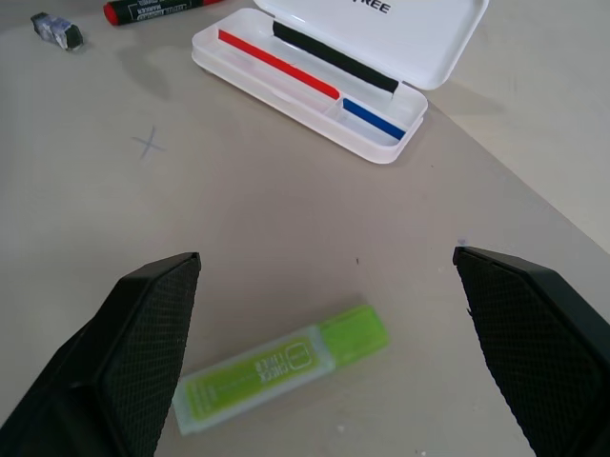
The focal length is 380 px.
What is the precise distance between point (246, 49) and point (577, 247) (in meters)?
0.30

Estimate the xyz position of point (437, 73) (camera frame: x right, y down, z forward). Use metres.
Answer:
(0.112, -0.126, 0.304)

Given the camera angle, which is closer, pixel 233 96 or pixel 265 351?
pixel 265 351

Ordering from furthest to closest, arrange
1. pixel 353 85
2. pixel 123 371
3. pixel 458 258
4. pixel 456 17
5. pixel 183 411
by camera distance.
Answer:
pixel 353 85 → pixel 456 17 → pixel 183 411 → pixel 458 258 → pixel 123 371

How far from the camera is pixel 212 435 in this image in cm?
17.9

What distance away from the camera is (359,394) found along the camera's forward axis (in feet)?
0.64

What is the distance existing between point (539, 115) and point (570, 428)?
36.1cm

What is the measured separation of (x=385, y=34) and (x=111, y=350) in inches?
12.52

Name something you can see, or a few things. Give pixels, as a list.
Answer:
- red marker [157, 9]

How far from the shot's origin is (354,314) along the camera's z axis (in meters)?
0.20

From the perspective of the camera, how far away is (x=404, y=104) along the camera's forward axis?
12.79 inches

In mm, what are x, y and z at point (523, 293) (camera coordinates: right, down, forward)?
(44, 13, 73)

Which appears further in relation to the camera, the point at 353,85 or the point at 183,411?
the point at 353,85

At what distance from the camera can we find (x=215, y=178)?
0.25m

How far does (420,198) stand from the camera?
0.27 m

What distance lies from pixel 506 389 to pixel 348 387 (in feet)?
0.42

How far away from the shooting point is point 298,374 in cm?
18.6

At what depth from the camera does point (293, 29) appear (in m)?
0.33
